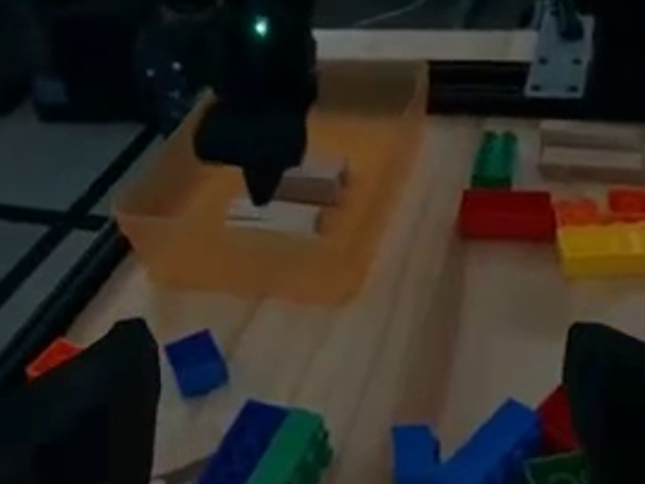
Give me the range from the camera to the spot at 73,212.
Depth: 2.213 meters.

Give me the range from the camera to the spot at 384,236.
Depth: 0.595 meters.

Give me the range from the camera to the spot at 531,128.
Depth: 0.685 meters.

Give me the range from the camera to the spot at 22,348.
Depth: 0.524 meters.

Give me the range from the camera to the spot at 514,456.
Depth: 0.396 meters.

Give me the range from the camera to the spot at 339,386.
Depth: 0.483 meters.

